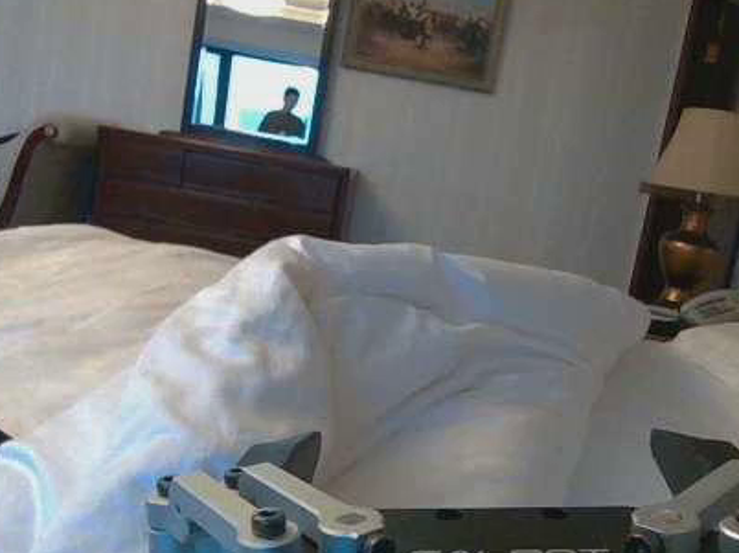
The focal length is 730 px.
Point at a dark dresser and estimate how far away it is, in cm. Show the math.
Location: (170, 188)
Edge pixels: (98, 176), (346, 219)
Span in pixels = √((346 - 98)² + (219 - 176)²) = 252 px
Actual span ≈ 115.4 cm
Depth = focal length × actual span / span in pixels = 730 × 115.4 / 252 = 334.3 cm
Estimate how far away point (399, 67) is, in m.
3.758
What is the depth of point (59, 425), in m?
0.427
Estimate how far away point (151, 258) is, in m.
1.646
